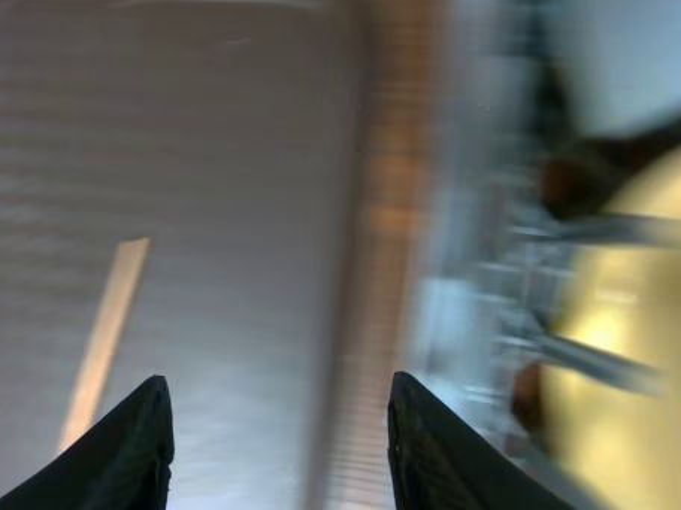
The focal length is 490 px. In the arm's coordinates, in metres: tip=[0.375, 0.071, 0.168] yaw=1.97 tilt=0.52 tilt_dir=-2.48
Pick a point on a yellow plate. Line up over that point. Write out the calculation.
Yellow plate: pixel (665, 316)
Where the gripper would land: (316, 325)
Offset right in the picture ≈ 0.148 m
Offset up in the picture ≈ 0.012 m
Picture right, in the arm's axes = (cos(yaw), sin(yaw)) = (cos(1.97), sin(1.97)) = (-0.389, 0.921)
Picture up, in the arm's axes = (-sin(yaw), cos(yaw)) = (-0.921, -0.389)
Move = offset right × picture right + offset up × picture up = 0.148 × (-0.389, 0.921) + 0.012 × (-0.921, -0.389) = (-0.069, 0.132) m
Goal = tip + move = (0.375, 0.071) + (-0.069, 0.132) = (0.306, 0.203) m
Length of the move = √((-0.069)² + 0.132²) = 0.149 m
Lined up already (within 0.02 m)? 0.149 ≥ 0.02, so no
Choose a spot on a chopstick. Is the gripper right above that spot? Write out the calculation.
Chopstick: pixel (103, 340)
Where the gripper would land: (316, 325)
Offset right in the picture ≈ -0.125 m
Offset up in the picture ≈ -0.013 m
Picture right, in the arm's axes = (cos(yaw), sin(yaw)) = (cos(1.97), sin(1.97)) = (-0.389, 0.921)
Picture up, in the arm's axes = (-sin(yaw), cos(yaw)) = (-0.921, -0.389)
Move = offset right × picture right + offset up × picture up = -0.125 × (-0.389, 0.921) + (-0.013) × (-0.921, -0.389) = (0.061, -0.110) m
Goal = tip + move = (0.375, 0.071) + (0.061, -0.110) = (0.436, -0.039) m
Length of the move = √(0.061² + (-0.110)²) = 0.126 m
Lined up (within 0.02 m)? 0.126 ≥ 0.02, so no
